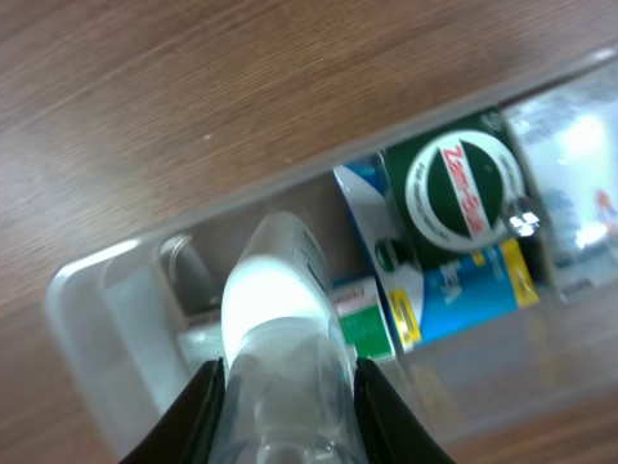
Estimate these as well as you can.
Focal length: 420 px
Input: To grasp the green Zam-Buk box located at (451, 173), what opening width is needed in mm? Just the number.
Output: 62
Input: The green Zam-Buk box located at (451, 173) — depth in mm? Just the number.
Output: 196
